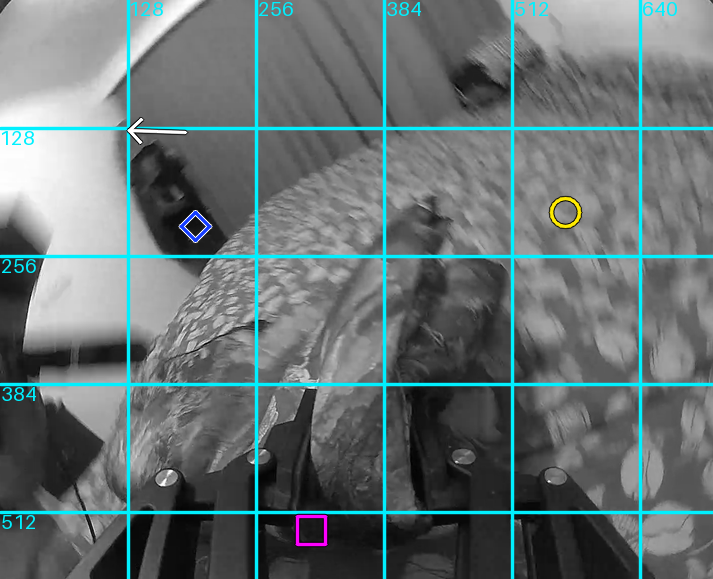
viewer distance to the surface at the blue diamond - 7.3 ft
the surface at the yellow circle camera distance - 1.2 ft
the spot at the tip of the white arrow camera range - 5.6 ft
